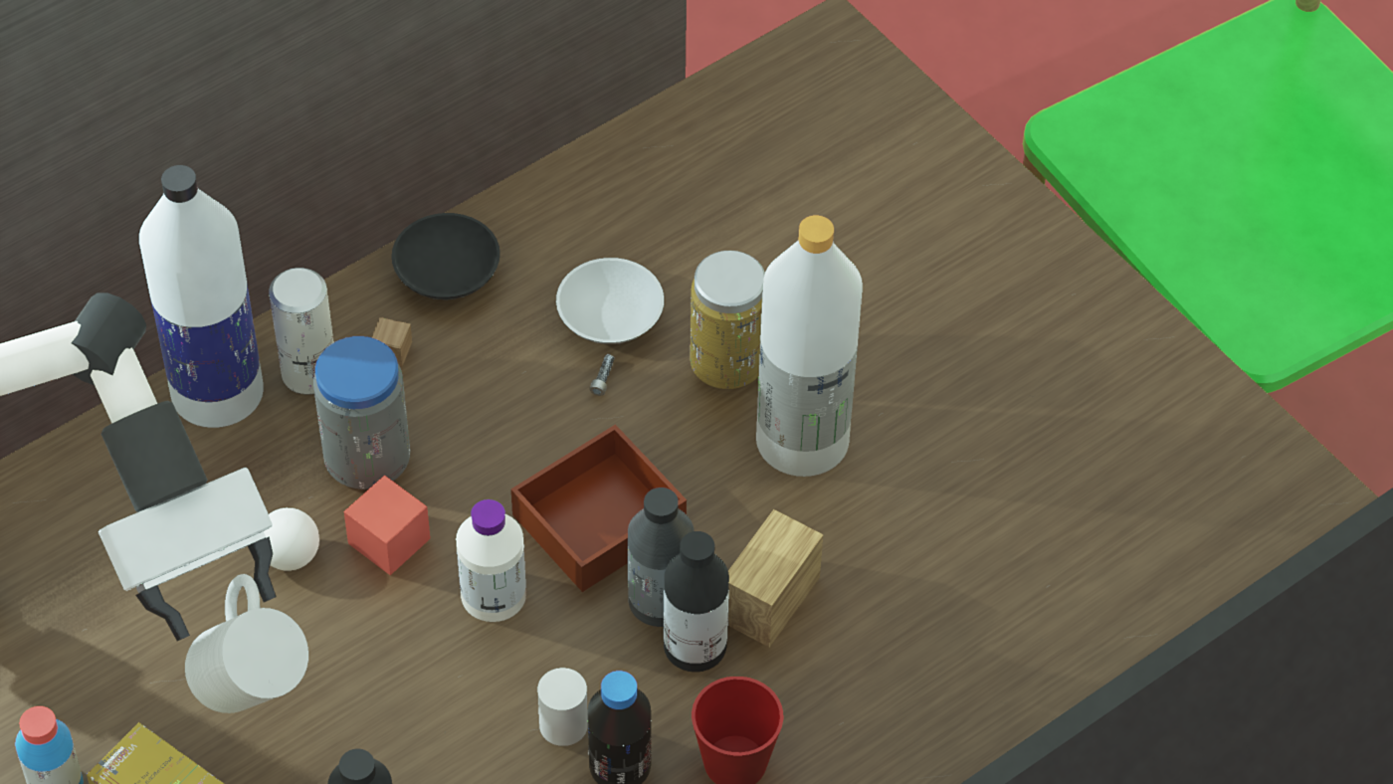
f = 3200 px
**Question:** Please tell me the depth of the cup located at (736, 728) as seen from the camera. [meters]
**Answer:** The depth is 2.8m.

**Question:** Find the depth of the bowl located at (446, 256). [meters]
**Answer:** The depth is 3.1m.

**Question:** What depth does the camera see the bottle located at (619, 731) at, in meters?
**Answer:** 2.7m from the camera.

